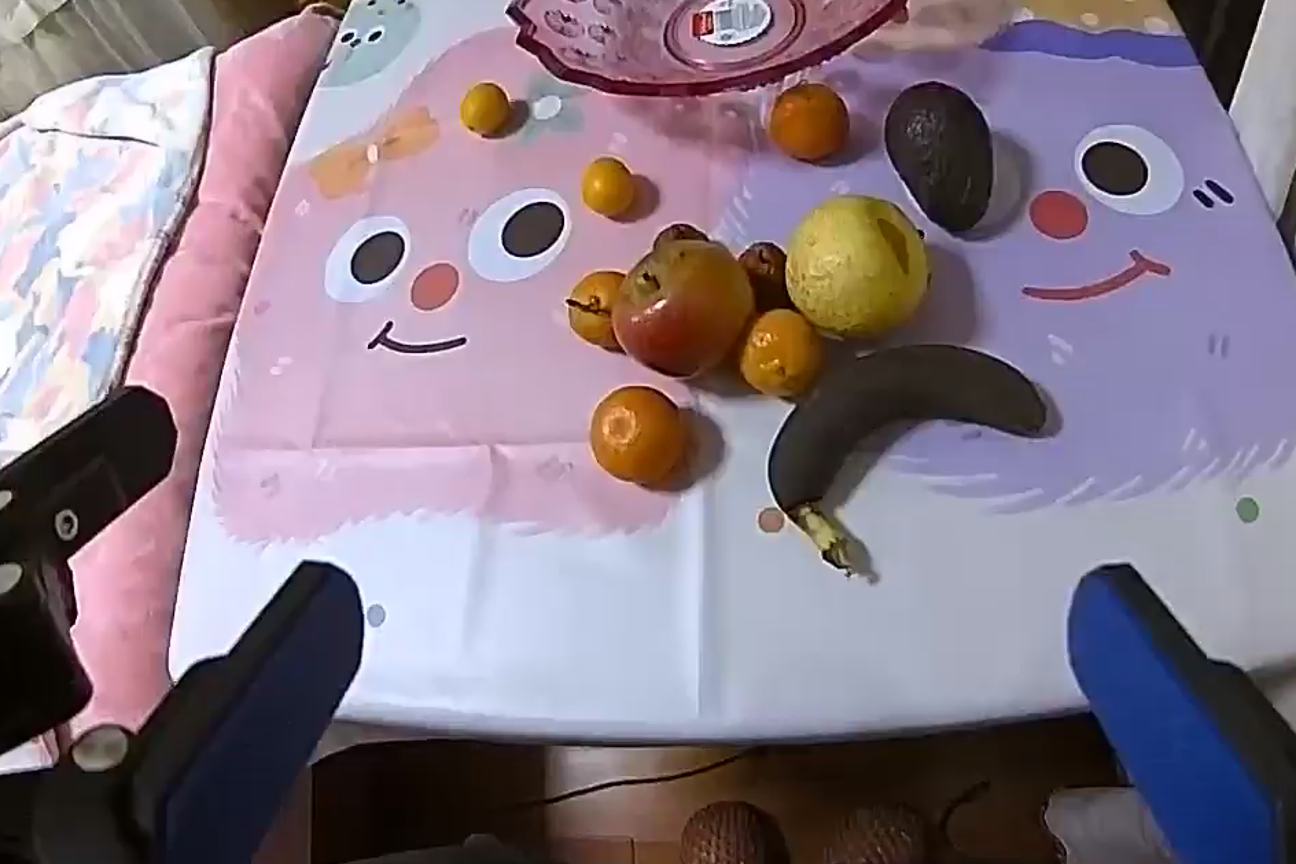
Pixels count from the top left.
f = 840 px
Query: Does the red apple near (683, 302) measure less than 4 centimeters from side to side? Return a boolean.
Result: False
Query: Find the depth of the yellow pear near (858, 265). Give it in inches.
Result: 14.4
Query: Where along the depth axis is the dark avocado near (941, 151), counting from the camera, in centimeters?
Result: 41.3
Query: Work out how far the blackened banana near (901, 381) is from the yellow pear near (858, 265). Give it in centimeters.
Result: 5.8
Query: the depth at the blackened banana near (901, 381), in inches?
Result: 15.0
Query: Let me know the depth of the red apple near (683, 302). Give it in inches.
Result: 15.0
